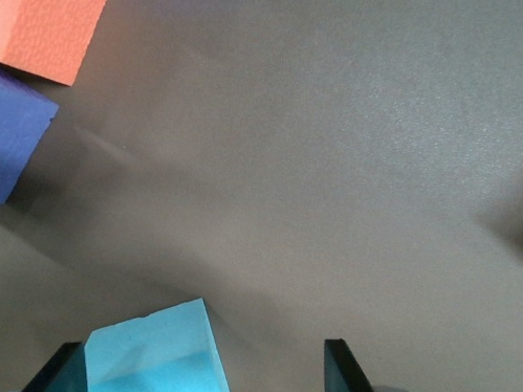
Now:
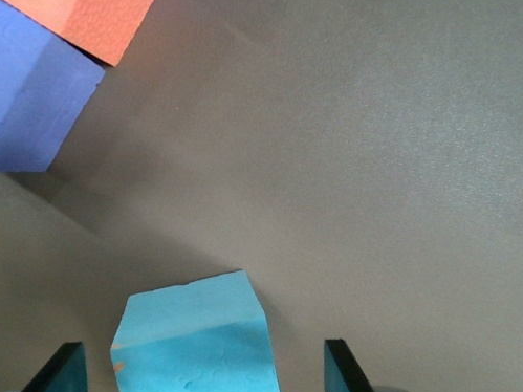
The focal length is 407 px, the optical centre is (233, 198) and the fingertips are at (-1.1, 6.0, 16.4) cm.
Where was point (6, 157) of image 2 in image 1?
out of view
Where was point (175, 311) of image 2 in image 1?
[130, 347]
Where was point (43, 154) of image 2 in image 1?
out of view
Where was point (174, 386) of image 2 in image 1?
out of view
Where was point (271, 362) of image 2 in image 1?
out of view
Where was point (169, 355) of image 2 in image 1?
out of view
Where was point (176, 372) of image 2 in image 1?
out of view
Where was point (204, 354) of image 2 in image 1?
[153, 390]
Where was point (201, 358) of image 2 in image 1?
out of view
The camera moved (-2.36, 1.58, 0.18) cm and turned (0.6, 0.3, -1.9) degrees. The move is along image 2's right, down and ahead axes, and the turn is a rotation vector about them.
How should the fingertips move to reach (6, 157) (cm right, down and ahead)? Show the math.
Match in image 1: out of view, so can't triangulate
Depth by eye: about 17.1 cm
Right of the camera = (x - centre x) * depth / focal length = (6 - 233) * 17.1 / 407 = -9.5 cm
Down from the camera = (y - centre y) * depth / focal length = (157 - 198) * 17.1 / 407 = -1.7 cm
From the fingertips = (right, down, depth) - fingertips = (-9.5, -1.7, 17.1) - (-1.1, 6.0, 16.4) = (-8.4, -7.7, 0.7) cm
If I closed now, would that point be between the fingertips? no
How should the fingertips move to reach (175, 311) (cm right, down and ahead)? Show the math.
Match in image 1: (130, 347)
Lens distortion: small
Corrected for the turn = (130, 347) rotated by (-0.6, -0.3, 1.9) degrees = (122, 349)
Shift in x = 122 - 175 = -53 px
Pixels from centre = 122 - 233 = -111 px
Depth = (focal length * move right - pixels from centre * move ahead) / shift = (407 * (-2.36) - (-111) * 0.18) / (-53) = (-960.52 - (-19.98)) / (-53) = -940.54 / (-53) = 17.7 cm
Right of the camera = (x - centre x) * depth / focal length = (175 - 233) * 17.7 / 407 = -2.5 cm
Down from the camera = (y - centre y) * depth / focal length = (311 - 198) * 17.7 / 407 = 4.9 cm
From the fingertips = (right, down, depth) - fingertips = (-2.5, 4.9, 17.7) - (-1.1, 6.0, 16.4) = (-1.4, -1.1, 1.3) cm
If I closed now, would that point be between the fingertips? no
